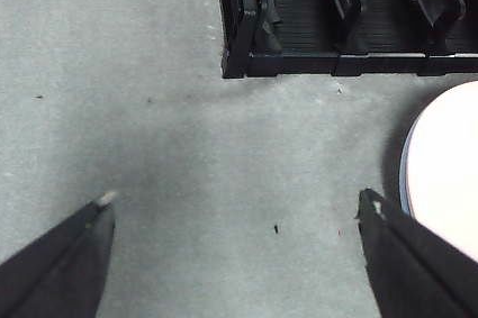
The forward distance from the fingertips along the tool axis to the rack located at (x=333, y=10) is 30.3 cm.
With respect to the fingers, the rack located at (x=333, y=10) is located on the right.
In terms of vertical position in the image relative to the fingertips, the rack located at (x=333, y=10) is further up.
